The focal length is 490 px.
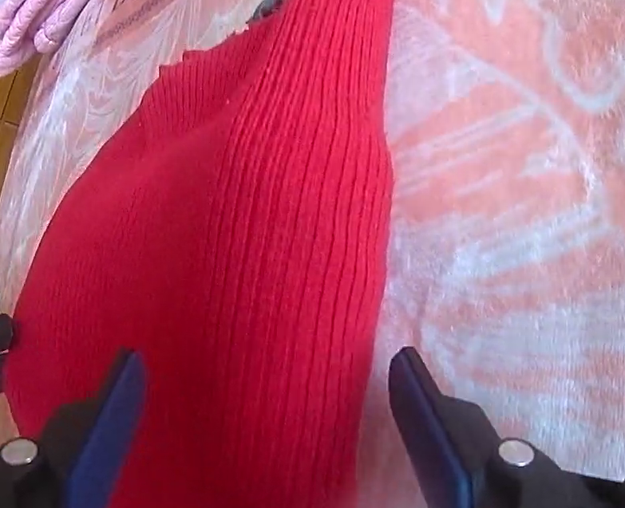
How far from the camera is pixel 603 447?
0.106 m

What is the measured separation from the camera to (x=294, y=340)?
0.121 m

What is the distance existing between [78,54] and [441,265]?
20.84 inches

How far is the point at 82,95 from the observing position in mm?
447

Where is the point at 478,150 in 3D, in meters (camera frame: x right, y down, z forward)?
(0.054, -0.033, 0.148)

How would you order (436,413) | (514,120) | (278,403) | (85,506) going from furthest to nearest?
(514,120) > (278,403) > (436,413) > (85,506)

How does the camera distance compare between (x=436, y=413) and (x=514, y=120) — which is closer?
(x=436, y=413)

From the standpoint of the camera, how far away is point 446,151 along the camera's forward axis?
0.156 meters

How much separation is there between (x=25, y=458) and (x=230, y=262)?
0.230 ft

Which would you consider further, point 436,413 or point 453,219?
point 453,219

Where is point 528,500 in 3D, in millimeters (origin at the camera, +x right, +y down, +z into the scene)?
(36, 41, 68)

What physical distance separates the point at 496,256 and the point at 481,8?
9.2 cm

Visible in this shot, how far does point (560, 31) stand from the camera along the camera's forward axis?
134 millimetres

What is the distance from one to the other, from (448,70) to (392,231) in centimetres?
6.1

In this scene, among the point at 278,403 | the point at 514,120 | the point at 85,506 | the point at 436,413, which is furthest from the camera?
the point at 514,120

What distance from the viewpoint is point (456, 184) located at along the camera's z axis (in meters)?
0.152

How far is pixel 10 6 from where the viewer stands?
1.695 ft

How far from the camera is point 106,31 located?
451mm

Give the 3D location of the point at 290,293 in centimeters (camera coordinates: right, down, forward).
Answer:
(-0.6, 1.0, 12.2)

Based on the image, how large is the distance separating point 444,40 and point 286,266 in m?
0.107

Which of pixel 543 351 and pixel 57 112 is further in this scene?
pixel 57 112

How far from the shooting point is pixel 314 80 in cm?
13.7

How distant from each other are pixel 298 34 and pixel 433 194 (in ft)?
0.220
